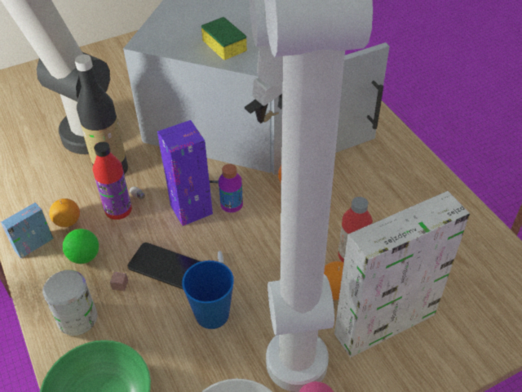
the can located at (x=70, y=302) distance to camera: 3.7 feet
camera-to-box located at (x=186, y=171) distance: 4.1 feet
camera proximity the point at (x=434, y=123) vs the cup located at (x=209, y=288): the cup located at (x=209, y=288)
lens-to-sponge located at (x=224, y=37) distance: 4.3 feet
depth excess of the point at (x=8, y=354) over the point at (x=229, y=278): 3.1 feet
